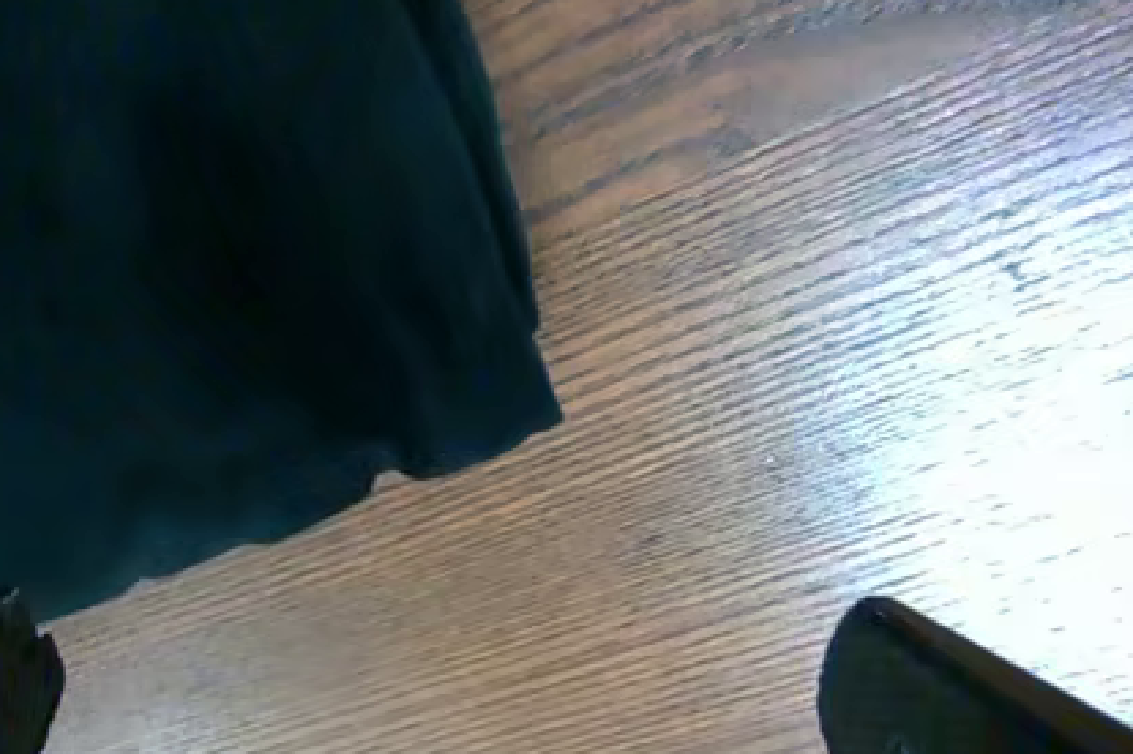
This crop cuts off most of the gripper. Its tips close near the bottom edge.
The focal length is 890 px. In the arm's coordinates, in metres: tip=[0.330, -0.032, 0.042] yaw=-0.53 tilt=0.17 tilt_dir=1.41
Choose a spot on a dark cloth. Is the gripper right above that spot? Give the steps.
Dark cloth: at (53, 263)
Where the gripper would land: (459, 534)
Offset right in the picture ≈ -0.062 m
Offset up in the picture ≈ 0.045 m
Picture right, in the arm's axes = (cos(yaw), sin(yaw)) = (cos(-0.53), sin(-0.53)) = (0.863, -0.506)
Picture up, in the arm's axes = (-sin(yaw), cos(yaw)) = (0.506, 0.863)
Move = offset right * picture right + offset up * picture up = -0.062 * (0.863, -0.506) + 0.045 * (0.506, 0.863) = (-0.031, 0.070) m
New position = tip + move = (0.330, -0.032) + (-0.031, 0.070) = (0.299, 0.038) m
Length of the move = sqrt((-0.031)^2 + 0.070^2) = 0.077 m
Lined up (within 0.02 m)? 0.077 >= 0.02, so no
